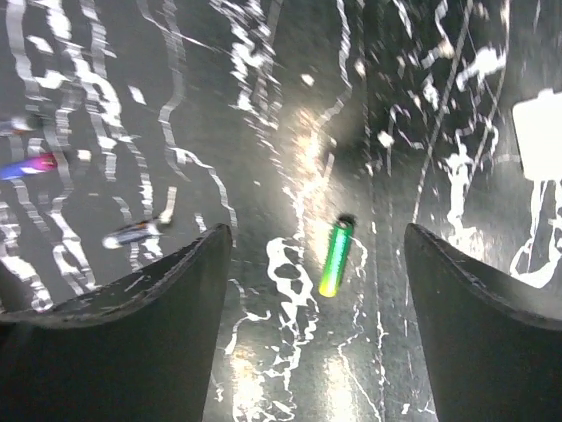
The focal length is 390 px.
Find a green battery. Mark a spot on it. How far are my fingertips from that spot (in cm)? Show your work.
Where the fingertips would meet: at (319, 237), depth ≈ 14.9 cm
Green battery: at (343, 229), depth ≈ 20.5 cm
Forward = object depth − fingertip depth = 20.5 − 14.9 = 5.6 cm
Right of the fingertips ≈ 1.2 cm
Down from the fingertips ≈ 0.3 cm
Distance = √(forward² + right² + down²) = √(5.6² + 1.2² + 0.3²) = 5.7 cm
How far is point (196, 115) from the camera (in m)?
0.217
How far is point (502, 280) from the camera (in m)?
0.092
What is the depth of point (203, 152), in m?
0.222
